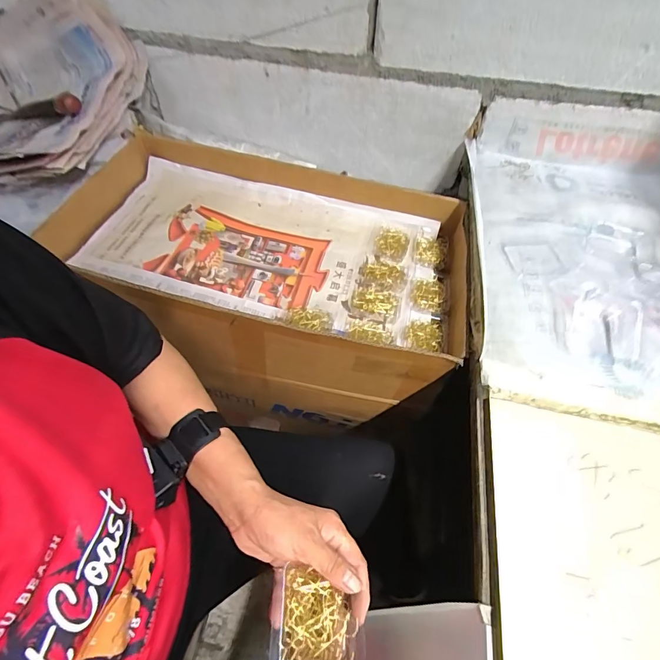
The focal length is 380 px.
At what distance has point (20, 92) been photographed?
74.8cm

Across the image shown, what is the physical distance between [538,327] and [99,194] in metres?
0.727

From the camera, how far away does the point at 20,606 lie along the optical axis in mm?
204

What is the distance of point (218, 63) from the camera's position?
2.159ft

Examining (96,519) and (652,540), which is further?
(652,540)

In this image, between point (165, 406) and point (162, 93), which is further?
point (162, 93)

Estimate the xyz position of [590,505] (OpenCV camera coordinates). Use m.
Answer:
(0.235, 0.158, 0.340)

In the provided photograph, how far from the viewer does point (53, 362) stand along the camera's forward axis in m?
0.251

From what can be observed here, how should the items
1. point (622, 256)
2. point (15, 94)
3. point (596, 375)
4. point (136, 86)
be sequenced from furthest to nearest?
point (15, 94), point (136, 86), point (622, 256), point (596, 375)

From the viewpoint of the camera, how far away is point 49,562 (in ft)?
0.723

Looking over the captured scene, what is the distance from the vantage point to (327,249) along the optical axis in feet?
2.089

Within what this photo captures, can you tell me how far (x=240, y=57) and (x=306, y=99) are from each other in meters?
0.126

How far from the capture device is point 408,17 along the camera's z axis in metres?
0.546

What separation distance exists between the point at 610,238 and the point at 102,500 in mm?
685

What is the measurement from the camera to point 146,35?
25.40 inches

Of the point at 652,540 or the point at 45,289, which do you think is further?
the point at 652,540

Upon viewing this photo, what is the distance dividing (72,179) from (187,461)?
54.6 centimetres

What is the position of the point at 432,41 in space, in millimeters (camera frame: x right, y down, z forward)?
(151, -427, 557)

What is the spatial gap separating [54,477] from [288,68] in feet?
2.226

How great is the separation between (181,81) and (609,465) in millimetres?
860

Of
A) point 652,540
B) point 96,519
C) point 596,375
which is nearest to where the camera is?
point 96,519

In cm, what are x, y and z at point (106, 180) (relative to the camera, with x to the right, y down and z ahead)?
(-39.7, -26.6, 66.9)

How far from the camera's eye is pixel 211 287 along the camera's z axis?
0.558 meters
